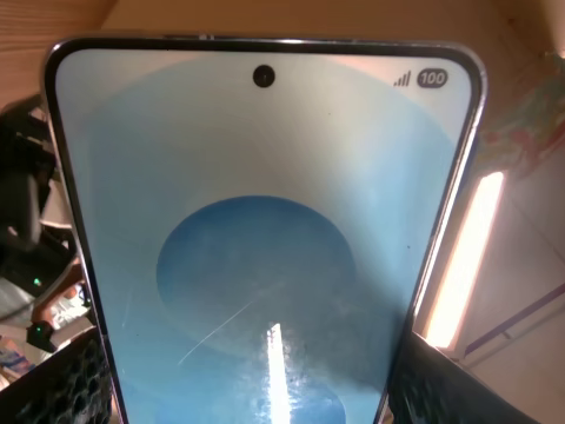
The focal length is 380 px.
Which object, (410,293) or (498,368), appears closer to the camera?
(410,293)

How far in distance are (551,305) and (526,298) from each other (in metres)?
0.10

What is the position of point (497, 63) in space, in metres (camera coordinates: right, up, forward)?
(0.438, 0.305, 0.813)

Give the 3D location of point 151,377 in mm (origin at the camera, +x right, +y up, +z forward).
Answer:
(-30, -38, 86)

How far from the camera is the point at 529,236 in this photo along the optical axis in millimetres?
2232

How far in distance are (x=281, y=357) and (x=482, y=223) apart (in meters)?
2.00

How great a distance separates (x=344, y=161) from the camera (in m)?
0.07

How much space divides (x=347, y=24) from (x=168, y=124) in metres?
0.82

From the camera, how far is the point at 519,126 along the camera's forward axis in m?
2.45

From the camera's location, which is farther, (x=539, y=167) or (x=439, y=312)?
(x=539, y=167)

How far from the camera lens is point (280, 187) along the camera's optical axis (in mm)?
68

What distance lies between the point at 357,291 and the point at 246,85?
0.05m

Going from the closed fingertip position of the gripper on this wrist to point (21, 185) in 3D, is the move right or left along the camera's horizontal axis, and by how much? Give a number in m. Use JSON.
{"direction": "left", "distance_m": 0.196}

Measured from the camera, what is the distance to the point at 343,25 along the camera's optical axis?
30.74 inches

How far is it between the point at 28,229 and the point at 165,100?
12.08 inches

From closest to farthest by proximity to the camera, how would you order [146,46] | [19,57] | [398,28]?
[146,46]
[19,57]
[398,28]

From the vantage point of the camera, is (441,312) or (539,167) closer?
(441,312)

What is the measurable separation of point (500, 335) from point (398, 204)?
234.5 cm

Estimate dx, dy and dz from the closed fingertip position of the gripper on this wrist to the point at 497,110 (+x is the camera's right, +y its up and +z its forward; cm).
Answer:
(47.3, 25.5, 76.7)

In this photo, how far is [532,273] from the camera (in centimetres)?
211.1

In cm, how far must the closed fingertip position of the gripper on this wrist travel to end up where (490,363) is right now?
238.0

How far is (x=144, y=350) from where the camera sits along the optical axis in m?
0.08

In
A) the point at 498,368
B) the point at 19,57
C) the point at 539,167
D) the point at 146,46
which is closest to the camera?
the point at 146,46

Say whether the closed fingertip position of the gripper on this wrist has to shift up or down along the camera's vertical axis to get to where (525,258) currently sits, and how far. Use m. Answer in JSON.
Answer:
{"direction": "down", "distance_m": 0.220}

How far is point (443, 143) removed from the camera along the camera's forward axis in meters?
0.07

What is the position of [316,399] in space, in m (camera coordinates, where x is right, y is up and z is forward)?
(0.008, -0.045, 0.092)

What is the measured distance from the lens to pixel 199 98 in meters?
0.06
